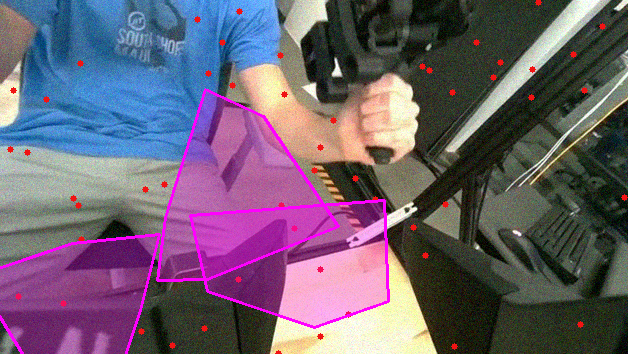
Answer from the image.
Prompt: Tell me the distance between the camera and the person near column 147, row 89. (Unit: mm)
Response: The person near column 147, row 89 sits about 561 mm away.

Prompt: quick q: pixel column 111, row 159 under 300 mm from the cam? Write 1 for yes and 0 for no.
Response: 0

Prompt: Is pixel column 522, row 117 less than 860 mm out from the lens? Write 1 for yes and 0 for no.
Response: 1

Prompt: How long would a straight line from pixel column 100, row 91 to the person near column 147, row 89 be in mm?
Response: That's roughly 71 mm.

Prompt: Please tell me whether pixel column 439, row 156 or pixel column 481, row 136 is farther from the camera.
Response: Pixel column 439, row 156 is farther.

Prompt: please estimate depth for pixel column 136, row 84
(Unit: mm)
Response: About 550 mm.

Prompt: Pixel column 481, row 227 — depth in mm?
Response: Pixel column 481, row 227 sits about 817 mm away.

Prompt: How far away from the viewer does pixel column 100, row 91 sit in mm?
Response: Approximately 526 mm.

